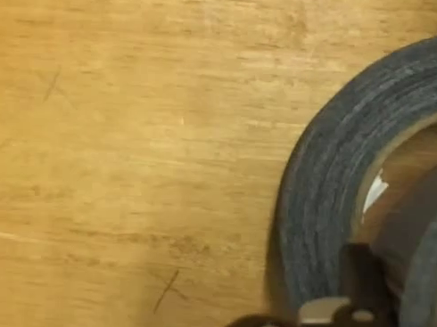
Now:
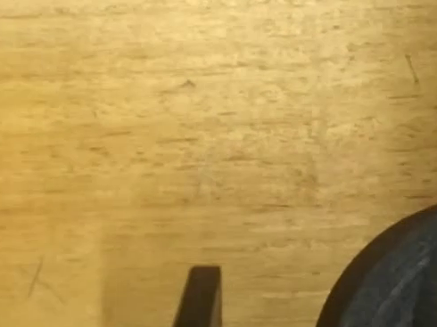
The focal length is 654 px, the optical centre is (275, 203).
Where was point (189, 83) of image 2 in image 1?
out of view
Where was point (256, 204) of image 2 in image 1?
[250, 42]
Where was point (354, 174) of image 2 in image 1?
[339, 25]
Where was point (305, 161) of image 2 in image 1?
[297, 9]
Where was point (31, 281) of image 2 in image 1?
[48, 86]
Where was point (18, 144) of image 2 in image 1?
out of view
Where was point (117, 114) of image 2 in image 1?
out of view
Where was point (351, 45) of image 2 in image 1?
out of view
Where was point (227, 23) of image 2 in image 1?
out of view
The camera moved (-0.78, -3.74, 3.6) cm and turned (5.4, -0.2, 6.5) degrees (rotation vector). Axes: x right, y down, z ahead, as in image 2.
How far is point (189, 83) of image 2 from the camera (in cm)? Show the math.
In image 1: out of view, so can't triangulate
Depth ≈ 22.2 cm
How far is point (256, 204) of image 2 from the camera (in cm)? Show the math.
In image 1: (250, 42)
Lens distortion: small
Without the rotation = (250, 42) rotated by (-5.4, 0.2, -6.5) degrees = (238, 110)
Parallax in y = 110 - 204 = -94 px
Pixels from centre = 110 - 203 = -93 px
Depth = (focal length × move down - pixels from centre × move ahead) / parallax = (654 × (-3.74) - (-93) × 3.6) / (-94) = (-2445.96 - (-334.8)) / (-94) = -2111.16 / (-94) = 22.5 cm
